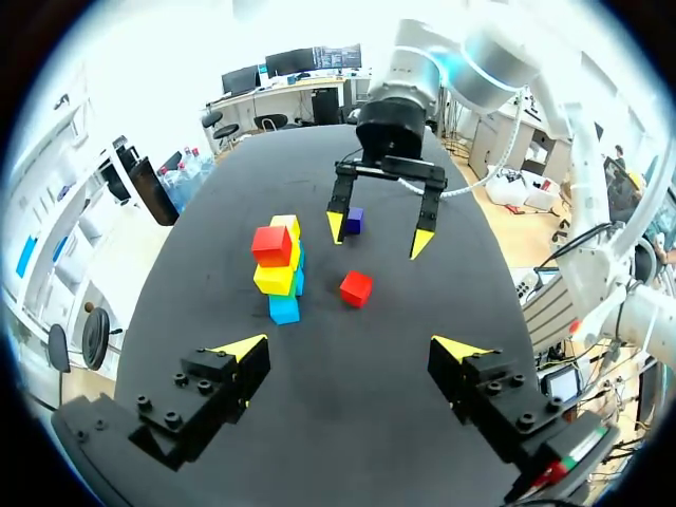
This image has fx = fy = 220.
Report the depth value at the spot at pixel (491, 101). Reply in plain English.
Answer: The spot at pixel (491, 101) sits 16.7 centimetres from the camera.
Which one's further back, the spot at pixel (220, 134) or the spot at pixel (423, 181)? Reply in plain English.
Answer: Looking at the spot at pixel (220, 134) and the spot at pixel (423, 181), the one further back is the spot at pixel (220, 134).
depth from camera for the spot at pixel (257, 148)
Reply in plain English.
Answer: The estimated depth of the spot at pixel (257, 148) from the camera is 60.9 centimetres.
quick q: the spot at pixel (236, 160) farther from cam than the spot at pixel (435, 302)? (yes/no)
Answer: yes
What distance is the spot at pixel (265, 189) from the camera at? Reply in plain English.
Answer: The picture puts the spot at pixel (265, 189) at a depth of 45.2 centimetres.
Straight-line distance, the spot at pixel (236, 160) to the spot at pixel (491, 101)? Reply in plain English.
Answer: The real-world distance between the spot at pixel (236, 160) and the spot at pixel (491, 101) is approximately 66.2 centimetres.
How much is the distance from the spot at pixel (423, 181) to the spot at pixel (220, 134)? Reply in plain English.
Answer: The distance separating the spot at pixel (423, 181) and the spot at pixel (220, 134) is roughly 250.8 centimetres.
